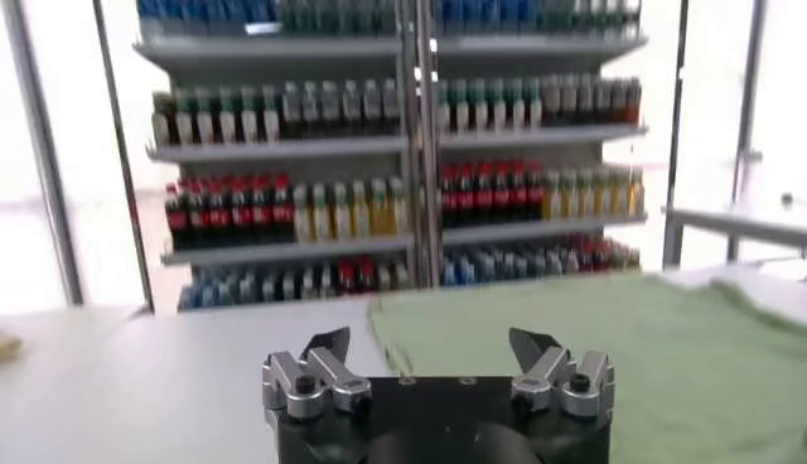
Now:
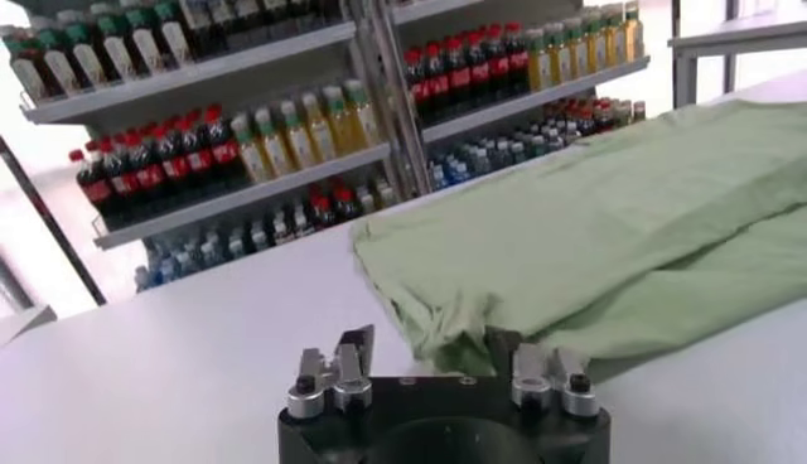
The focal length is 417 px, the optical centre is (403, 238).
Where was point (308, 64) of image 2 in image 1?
[365, 158]
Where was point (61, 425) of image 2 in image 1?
[168, 369]
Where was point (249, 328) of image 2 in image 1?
[286, 342]
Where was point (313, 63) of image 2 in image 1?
[369, 158]
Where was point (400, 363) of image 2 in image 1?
hidden
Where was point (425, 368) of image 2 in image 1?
hidden
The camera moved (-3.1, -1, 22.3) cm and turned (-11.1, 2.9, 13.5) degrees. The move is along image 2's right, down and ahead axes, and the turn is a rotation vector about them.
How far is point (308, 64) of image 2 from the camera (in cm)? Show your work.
In image 1: (365, 158)
Lens distortion: small
Without the rotation = (365, 158) rotated by (11.1, -2.9, -13.5) degrees = (312, 84)
Disparity in y = 84 - 64 = 20 px
Pixels from centre = 84 - 238 = -154 px
Depth = (focal length * move down - pixels from centre * move ahead) / disparity = (417 * (-1) - (-154) * 22.3) / 20 = (-417 - (-3434.2)) / 20 = 3017.2 / 20 = 150.9 cm
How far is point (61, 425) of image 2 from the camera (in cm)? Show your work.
In image 1: (168, 369)
Lens distortion: small
Without the rotation = (168, 369) rotated by (11.1, -2.9, -13.5) degrees = (180, 339)
Disparity in x = 180 - 61 = 119 px
Pixels from centre = 180 - 403 = -223 px
Depth = (focal length * move right - pixels from centre * move ahead) / disparity = (417 * (-3.1) - (-223) * 22.3) / 119 = (-1292.7 - (-4972.9)) / 119 = 3680.2 / 119 = 30.9 cm
